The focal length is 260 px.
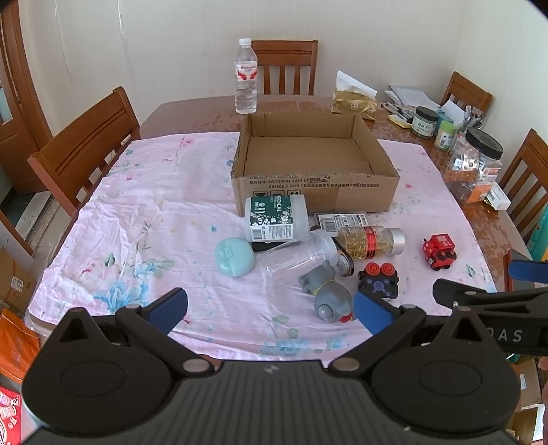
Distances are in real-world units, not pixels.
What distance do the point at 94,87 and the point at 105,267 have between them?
1635 mm

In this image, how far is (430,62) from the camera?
3.624 feet

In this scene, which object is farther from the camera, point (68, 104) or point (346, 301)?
point (68, 104)

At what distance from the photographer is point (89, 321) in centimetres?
7.0

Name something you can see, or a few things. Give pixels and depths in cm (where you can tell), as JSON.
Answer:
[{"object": "dark green label", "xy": [274, 217], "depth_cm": 32.8}, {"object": "clear empty jar", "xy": [294, 259]}, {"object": "round mint-green case", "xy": [235, 257], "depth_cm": 32.4}]

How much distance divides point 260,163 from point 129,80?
141.3 centimetres

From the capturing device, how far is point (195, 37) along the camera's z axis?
42.25 inches

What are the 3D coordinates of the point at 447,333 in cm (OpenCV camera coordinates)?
(5.9, 3.5, 6.5)

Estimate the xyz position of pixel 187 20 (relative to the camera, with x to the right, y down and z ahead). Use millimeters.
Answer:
(-457, -1150, 990)

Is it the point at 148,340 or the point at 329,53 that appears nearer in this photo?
the point at 148,340

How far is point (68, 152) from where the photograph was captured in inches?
17.95

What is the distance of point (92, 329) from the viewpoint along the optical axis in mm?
66

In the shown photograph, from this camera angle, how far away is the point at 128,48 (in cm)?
105.8

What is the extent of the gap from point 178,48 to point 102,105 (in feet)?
2.919

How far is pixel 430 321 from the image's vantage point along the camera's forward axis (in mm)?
80

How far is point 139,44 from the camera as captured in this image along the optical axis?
1.055 m

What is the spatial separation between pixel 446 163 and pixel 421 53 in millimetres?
1164

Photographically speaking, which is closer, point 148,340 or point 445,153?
point 148,340
